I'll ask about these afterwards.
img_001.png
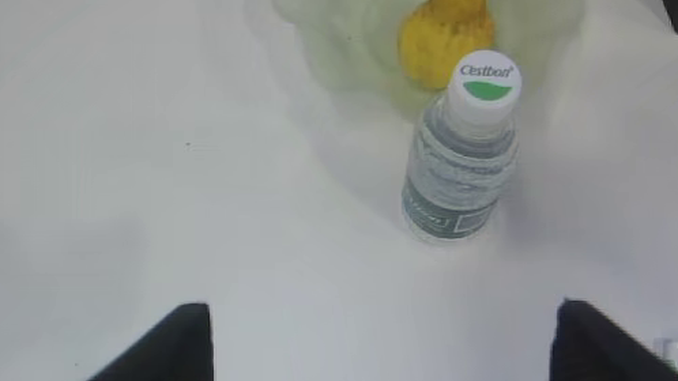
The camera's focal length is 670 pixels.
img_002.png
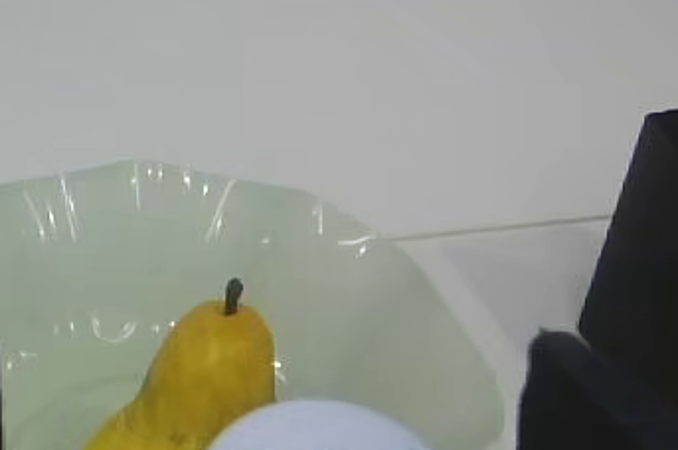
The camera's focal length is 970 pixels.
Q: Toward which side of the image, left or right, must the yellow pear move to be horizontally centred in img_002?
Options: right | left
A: right
